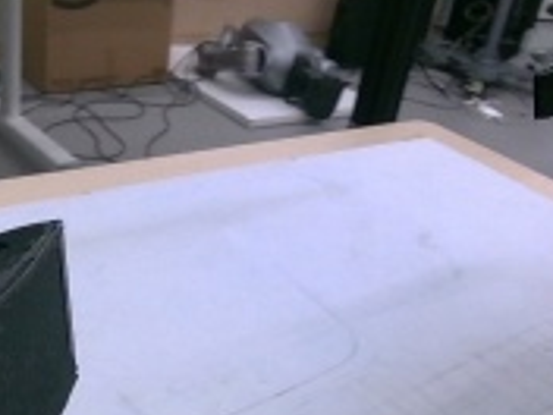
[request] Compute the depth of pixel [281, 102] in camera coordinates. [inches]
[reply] Approximately 105.0 in.
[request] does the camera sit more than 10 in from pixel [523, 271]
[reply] Yep
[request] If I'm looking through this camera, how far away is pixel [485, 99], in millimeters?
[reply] Its depth is about 3433 mm.
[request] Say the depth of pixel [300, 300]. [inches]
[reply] It's roughly 16.6 in from the lens.
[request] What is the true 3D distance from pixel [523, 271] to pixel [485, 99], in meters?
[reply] Straight line: 3.100 m.
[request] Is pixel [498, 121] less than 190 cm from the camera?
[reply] Nope
